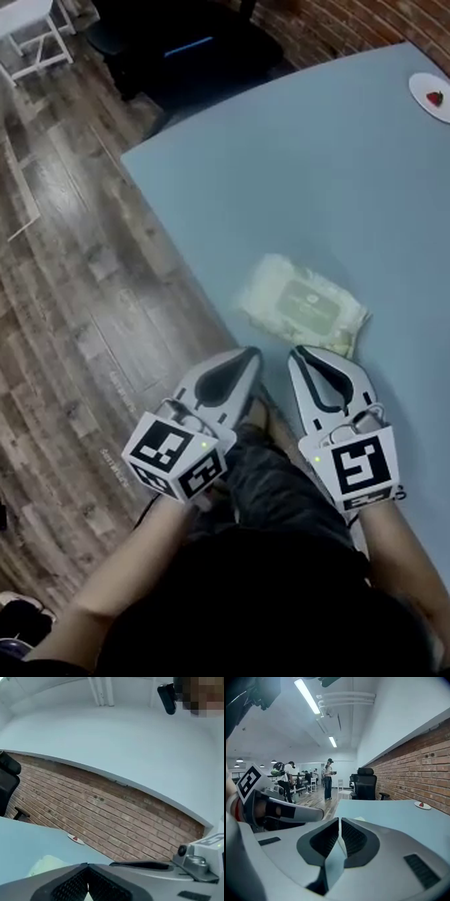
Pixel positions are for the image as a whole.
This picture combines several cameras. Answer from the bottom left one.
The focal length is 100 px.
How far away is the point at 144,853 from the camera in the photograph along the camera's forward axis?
753 millimetres

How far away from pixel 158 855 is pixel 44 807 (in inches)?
49.03

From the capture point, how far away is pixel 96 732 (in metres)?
1.26

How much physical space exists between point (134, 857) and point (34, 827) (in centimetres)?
80.1

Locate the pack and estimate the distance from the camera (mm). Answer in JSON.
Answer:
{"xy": [49, 865], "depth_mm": 137}

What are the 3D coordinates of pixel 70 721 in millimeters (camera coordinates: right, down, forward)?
(-601, -1134, 1473)

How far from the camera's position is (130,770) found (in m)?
0.97

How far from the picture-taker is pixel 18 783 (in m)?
0.97

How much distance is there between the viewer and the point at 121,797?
98.4cm

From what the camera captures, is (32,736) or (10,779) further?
(32,736)

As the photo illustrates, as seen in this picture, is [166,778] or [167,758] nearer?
[166,778]

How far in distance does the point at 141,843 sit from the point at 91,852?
44.5 cm

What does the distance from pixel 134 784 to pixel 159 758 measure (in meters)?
0.42

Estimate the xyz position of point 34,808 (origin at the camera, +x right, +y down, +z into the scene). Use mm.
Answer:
(-897, 191, 940)

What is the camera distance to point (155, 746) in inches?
43.95

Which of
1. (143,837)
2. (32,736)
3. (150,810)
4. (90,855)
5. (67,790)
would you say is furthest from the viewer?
(32,736)

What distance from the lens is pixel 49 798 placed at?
994mm

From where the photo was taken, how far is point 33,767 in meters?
1.24
